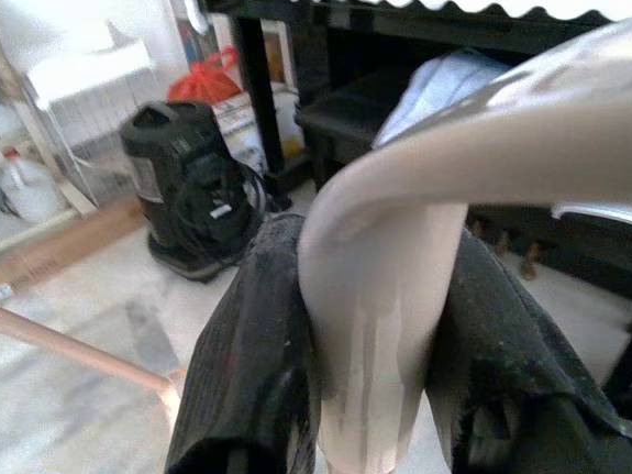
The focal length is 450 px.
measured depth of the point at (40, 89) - 45 inches
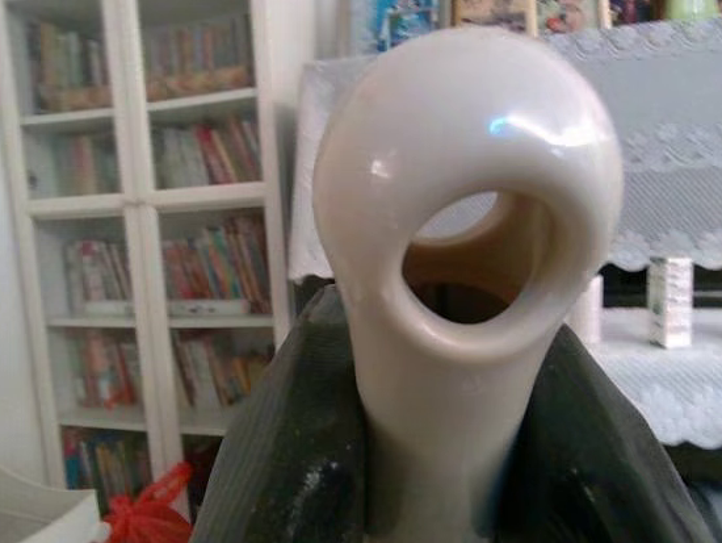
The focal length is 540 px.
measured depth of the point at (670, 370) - 25 inches
